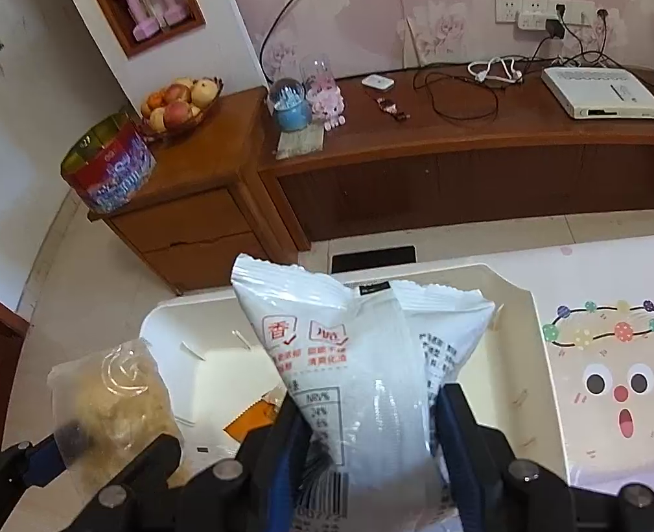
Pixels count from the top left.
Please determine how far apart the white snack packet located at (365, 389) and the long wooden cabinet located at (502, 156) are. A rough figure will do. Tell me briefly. Approximately 98 cm.
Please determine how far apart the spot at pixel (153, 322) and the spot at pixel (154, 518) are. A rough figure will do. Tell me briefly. Approximately 28 cm.
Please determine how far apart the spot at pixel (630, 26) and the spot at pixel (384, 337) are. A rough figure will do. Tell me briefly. Approximately 143 cm.
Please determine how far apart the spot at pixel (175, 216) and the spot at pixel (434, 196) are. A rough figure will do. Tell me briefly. Approximately 70 cm.
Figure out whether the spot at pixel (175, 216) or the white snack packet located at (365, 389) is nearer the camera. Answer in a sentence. The white snack packet located at (365, 389) is nearer the lens.
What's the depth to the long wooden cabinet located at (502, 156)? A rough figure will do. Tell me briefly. Somewhere near 92 cm.
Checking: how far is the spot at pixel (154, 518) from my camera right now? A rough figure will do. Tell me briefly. Close to 6 cm.
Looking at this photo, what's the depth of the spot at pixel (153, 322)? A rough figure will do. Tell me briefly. 32 cm or so.
